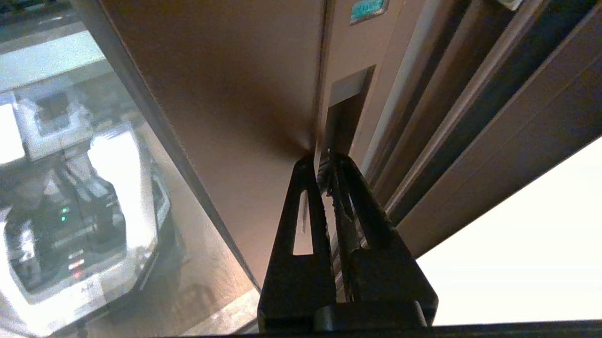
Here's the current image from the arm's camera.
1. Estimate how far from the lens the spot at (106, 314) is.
~82.0cm
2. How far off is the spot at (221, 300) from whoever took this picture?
~103.7cm
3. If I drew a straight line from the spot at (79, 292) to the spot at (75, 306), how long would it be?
~5.1cm
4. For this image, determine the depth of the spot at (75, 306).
~75.6cm
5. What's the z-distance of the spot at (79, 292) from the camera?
~73.9cm
